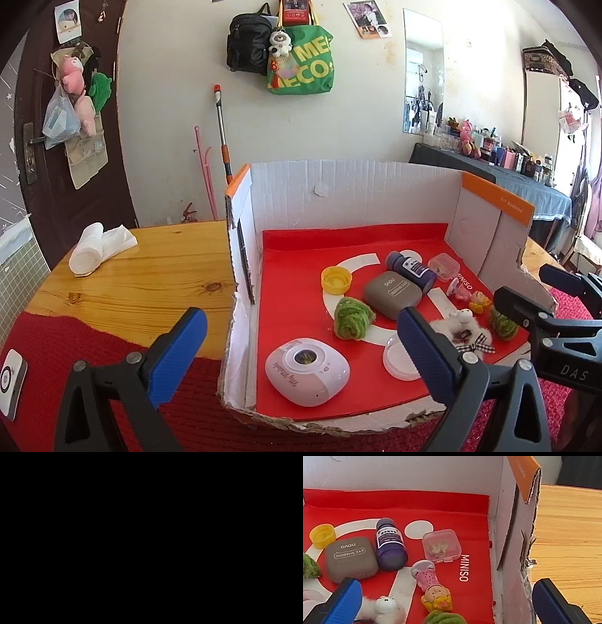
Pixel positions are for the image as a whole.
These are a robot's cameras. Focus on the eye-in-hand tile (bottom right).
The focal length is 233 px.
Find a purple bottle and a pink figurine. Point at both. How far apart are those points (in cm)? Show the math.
Purple bottle: pixel (391, 544), depth: about 19.0 cm
Pink figurine: pixel (427, 576), depth: about 16.6 cm
Offset in the image plane: about 3.8 cm
Depth offset = 19.0 - 16.6 = 2.4 cm
Total distance = sqrt(offset in the image plane^2 + depth offset^2) = sqrt(3.8^2 + 2.4^2) = 4.5 cm
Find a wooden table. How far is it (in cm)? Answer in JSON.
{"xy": [598, 540], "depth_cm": 23.1}
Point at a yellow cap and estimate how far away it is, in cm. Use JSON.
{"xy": [323, 535], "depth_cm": 21.8}
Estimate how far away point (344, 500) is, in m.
0.252
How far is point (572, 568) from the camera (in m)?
0.197
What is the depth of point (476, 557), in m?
0.201
